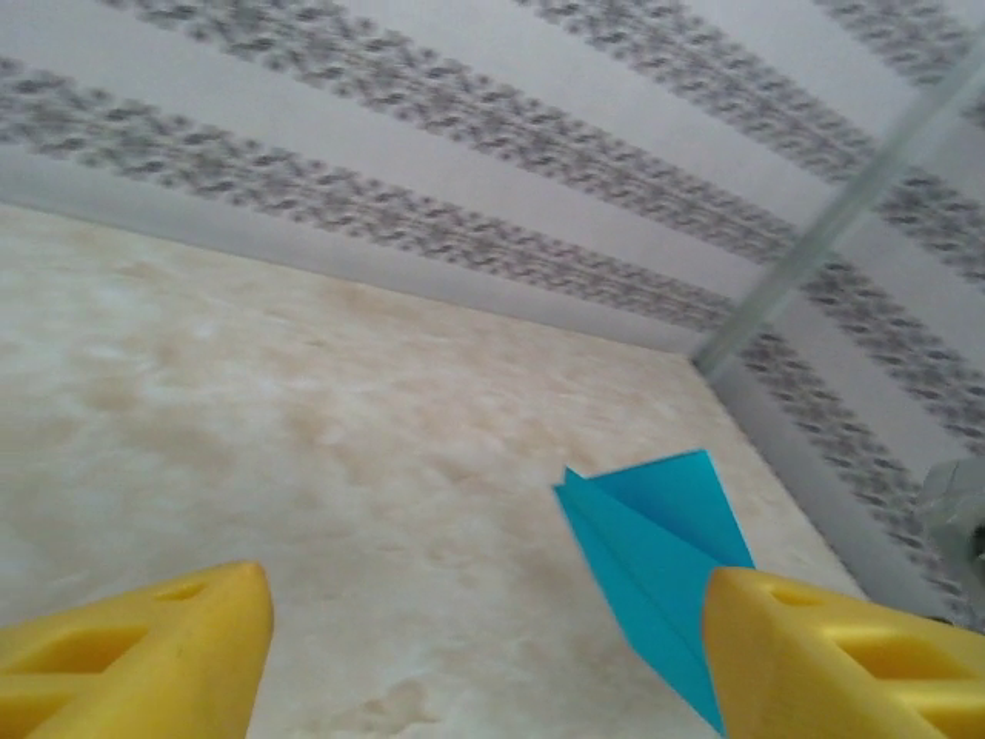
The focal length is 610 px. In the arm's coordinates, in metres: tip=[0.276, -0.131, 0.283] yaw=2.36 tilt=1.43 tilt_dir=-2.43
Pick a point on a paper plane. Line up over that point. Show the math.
Paper plane: at (662, 539)
Where the gripper would land: below the picture
Gap right in the picture ≈ 0.123 m
Gap up in the picture ≈ 0.112 m
Picture right, in the arm's axes = (cos(yaw), sin(yaw)) = (cos(2.36), sin(2.36)) = (-0.710, 0.704)
Picture up, in the arm's axes = (-sin(yaw), cos(yaw)) = (-0.704, -0.710)
Move = gap right * picture right + gap up * picture up = 0.123 * (-0.710, 0.704) + 0.112 * (-0.704, -0.710) = (-0.166, 0.007) m
Target = tip + move = (0.276, -0.131) + (-0.166, 0.007) = (0.110, -0.124) m
Distance to move = sqrt((-0.166)^2 + 0.007^2) = 0.166 m
Lined up to begin with (within 0.02 m)? 0.166 >= 0.02, so no
